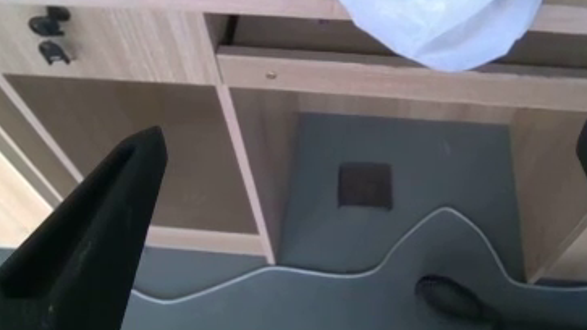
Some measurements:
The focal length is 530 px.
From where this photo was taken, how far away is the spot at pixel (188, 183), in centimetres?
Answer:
Approximately 106.2cm.
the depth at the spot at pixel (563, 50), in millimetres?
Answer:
Its depth is about 547mm.
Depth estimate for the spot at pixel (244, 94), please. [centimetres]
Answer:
Estimated at 71.4cm.
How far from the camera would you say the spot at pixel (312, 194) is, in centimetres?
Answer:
117.4cm or so.
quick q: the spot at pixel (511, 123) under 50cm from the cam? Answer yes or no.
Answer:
no
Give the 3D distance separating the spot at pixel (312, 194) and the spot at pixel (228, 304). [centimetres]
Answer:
Estimated: 29.1cm.
